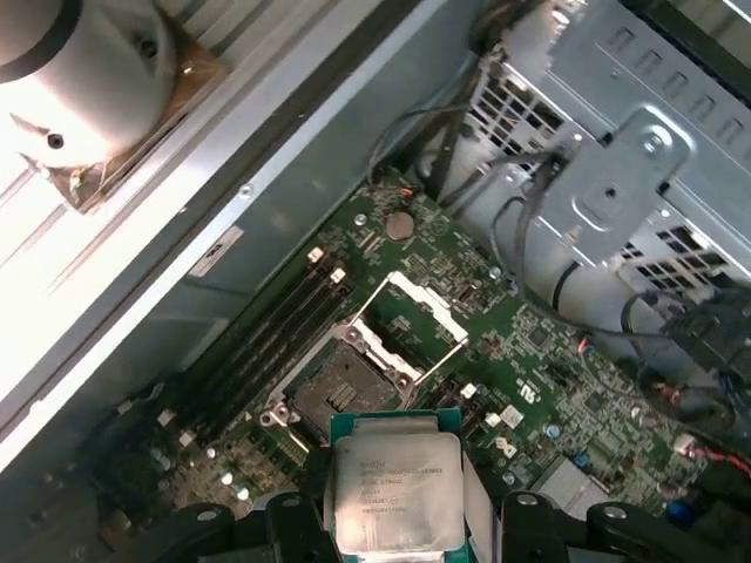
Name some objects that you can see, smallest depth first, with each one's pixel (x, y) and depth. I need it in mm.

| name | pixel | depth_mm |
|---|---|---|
| gray cylindrical robot base | [83, 82] | 293 |
| black cable | [376, 156] | 296 |
| black cable | [717, 415] | 305 |
| black cable | [626, 312] | 310 |
| black RAM slot | [310, 327] | 322 |
| black RAM slot | [264, 350] | 323 |
| black RAM slot | [205, 385] | 323 |
| green computer motherboard | [390, 305] | 325 |
| black cable | [435, 181] | 340 |
| black cable | [493, 167] | 344 |
| black cable | [424, 131] | 348 |

